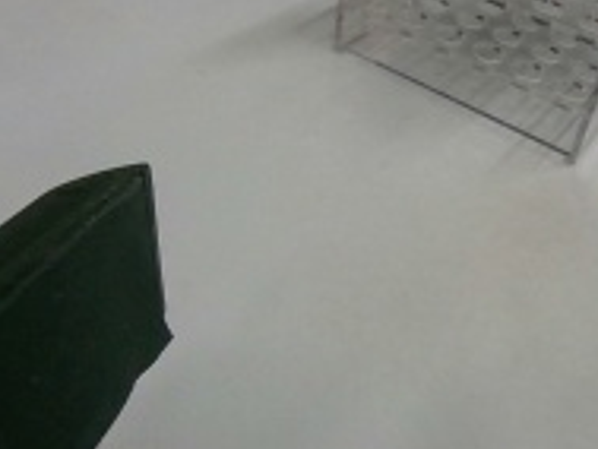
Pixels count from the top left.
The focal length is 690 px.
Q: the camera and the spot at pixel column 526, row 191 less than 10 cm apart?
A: Nope.
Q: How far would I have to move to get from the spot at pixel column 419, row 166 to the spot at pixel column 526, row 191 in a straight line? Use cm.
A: Roughly 5.4 cm.
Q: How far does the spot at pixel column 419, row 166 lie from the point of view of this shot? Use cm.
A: Roughly 33.0 cm.
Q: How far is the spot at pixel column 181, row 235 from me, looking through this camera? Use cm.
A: Roughly 29.5 cm.
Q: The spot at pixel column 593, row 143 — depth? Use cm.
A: Roughly 34.8 cm.
